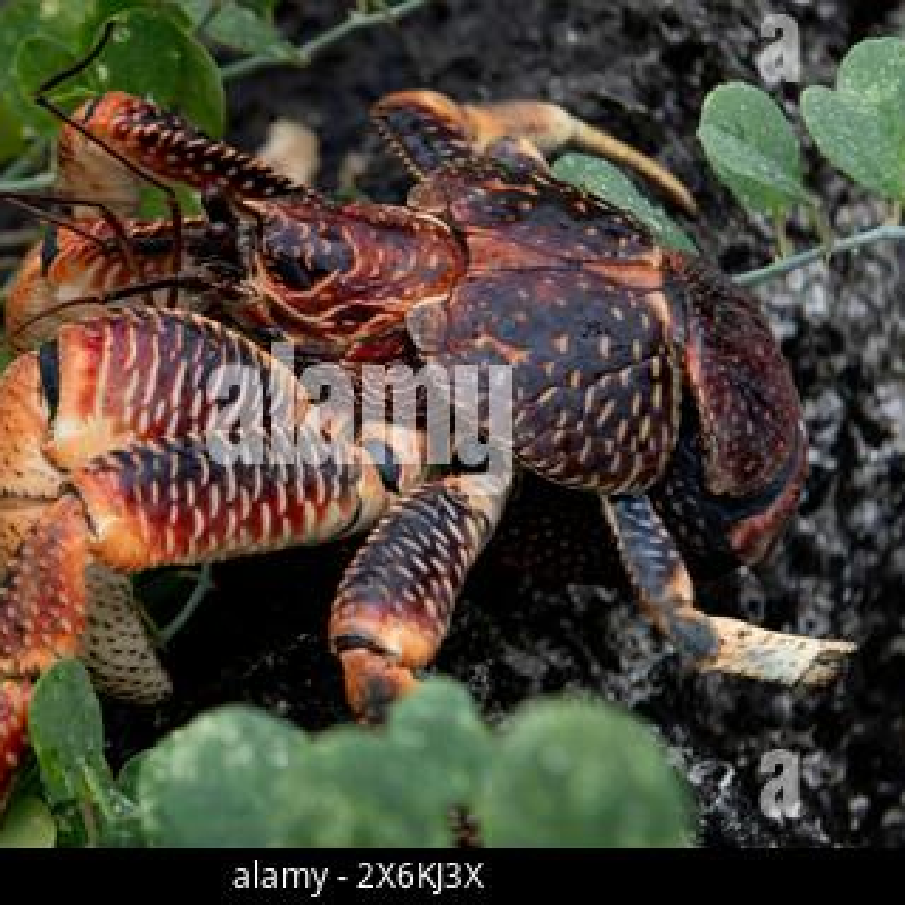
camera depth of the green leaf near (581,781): 0.735 m
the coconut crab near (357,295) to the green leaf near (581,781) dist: 0.389 m
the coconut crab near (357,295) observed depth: 1.092 m
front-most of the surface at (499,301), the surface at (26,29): The surface at (499,301)
